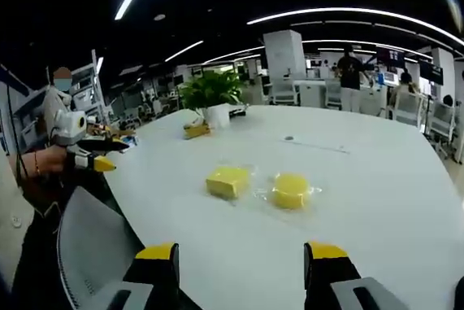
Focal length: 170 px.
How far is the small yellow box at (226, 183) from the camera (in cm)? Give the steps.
True size: about 10.4 cm
Opposite edges: (206, 183), (248, 183)
Size in pixels = 248 - 206 = 42 px
Depth = focal length * true size / size in pixels = 170 * 10.4 / 42 = 42.1 cm
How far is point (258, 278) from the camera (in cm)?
22.5
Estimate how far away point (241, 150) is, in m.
0.62
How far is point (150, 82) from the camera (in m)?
4.92
